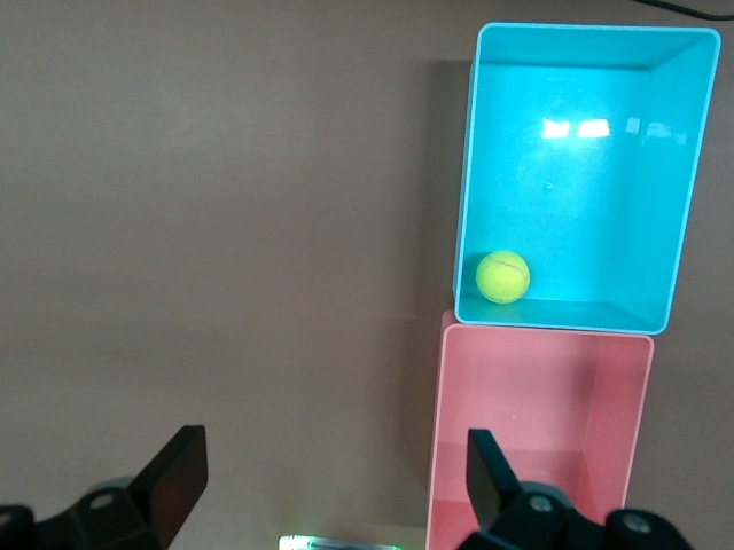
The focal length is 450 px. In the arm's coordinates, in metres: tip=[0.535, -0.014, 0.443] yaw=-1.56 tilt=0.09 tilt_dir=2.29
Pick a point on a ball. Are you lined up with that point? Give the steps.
Ball: pixel (502, 274)
Spot straight below the gripper: (381, 264)
Offset right in the picture ≈ 0.150 m
Offset up in the picture ≈ -0.006 m
Picture right, in the arm's axes = (cos(yaw), sin(yaw)) = (cos(-1.56), sin(-1.56)) = (0.011, -1.000)
Picture up, in the arm's axes = (-sin(yaw), cos(yaw)) = (1.000, 0.011)
Move = offset right × picture right + offset up × picture up = 0.150 × (0.011, -1.000) + (-0.006) × (1.000, 0.011) = (-0.004, -0.150) m
Goal = tip + move = (0.535, -0.014) + (-0.004, -0.150) = (0.531, -0.164) m
Distance to move = √((-0.004)² + (-0.150)²) = 0.150 m
Lined up (within 0.02 m)? 0.150 ≥ 0.02, so no
